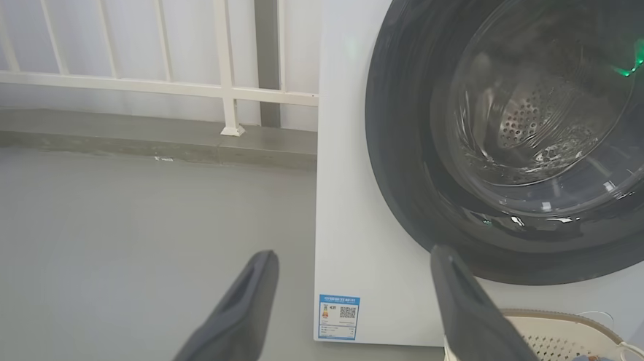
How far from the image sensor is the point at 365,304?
57.6cm

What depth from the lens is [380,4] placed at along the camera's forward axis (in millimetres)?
395

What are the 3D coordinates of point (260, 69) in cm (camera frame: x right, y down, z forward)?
(-21.1, -38.7, 134.8)

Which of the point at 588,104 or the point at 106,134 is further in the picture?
the point at 106,134

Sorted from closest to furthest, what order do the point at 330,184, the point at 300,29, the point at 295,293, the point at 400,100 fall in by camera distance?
the point at 400,100 < the point at 330,184 < the point at 295,293 < the point at 300,29

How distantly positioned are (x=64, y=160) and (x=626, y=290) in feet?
5.378

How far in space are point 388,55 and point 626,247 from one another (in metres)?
0.414

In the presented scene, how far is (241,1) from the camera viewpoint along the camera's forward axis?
127.4cm

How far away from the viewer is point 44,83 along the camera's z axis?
56.07 inches

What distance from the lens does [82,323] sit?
2.258ft

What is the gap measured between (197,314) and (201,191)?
0.529 metres

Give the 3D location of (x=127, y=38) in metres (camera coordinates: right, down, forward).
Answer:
(-0.666, -0.485, 1.363)

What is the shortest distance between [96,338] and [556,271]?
2.558 ft

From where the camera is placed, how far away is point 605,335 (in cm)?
50.0

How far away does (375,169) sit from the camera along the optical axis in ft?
1.470

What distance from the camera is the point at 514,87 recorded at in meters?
0.445

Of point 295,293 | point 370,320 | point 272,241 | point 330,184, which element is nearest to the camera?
point 330,184

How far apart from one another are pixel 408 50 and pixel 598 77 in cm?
25.9

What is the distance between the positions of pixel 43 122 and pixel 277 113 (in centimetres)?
86.7

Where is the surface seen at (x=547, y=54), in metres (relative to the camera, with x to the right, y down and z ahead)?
(0.272, -0.154, 0.419)

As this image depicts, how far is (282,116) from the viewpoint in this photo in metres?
1.456

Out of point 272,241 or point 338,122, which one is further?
point 272,241

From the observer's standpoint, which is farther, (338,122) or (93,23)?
(93,23)
